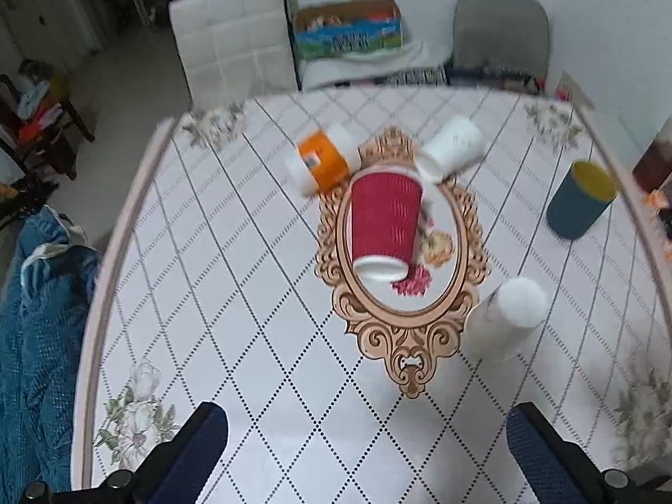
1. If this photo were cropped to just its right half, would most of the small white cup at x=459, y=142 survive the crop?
yes
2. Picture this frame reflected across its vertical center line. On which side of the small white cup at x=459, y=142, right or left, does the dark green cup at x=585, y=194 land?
left
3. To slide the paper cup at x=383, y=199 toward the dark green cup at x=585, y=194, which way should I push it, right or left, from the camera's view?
right
